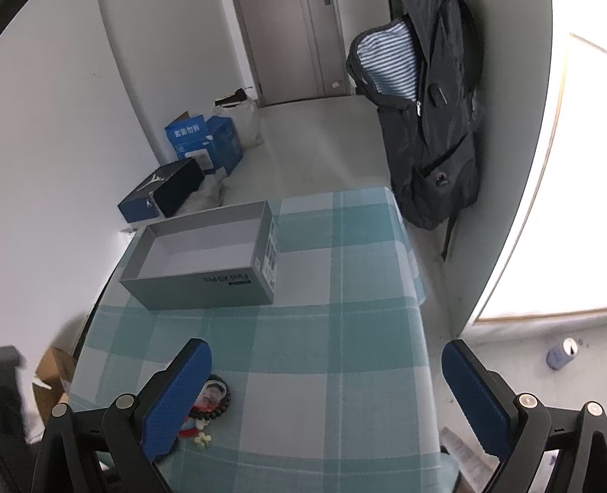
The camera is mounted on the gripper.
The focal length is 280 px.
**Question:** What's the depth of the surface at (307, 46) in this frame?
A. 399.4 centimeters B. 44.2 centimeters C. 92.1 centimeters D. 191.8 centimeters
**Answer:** D. 191.8 centimeters

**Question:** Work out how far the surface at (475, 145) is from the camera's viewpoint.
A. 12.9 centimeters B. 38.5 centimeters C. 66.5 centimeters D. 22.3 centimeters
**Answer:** B. 38.5 centimeters

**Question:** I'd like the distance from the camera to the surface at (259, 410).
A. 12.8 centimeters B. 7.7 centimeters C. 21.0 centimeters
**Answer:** C. 21.0 centimeters

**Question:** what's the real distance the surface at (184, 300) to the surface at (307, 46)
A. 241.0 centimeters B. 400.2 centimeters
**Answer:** A. 241.0 centimeters

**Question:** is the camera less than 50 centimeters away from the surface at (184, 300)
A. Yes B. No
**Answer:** A. Yes

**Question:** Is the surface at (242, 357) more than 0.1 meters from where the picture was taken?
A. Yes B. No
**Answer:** A. Yes

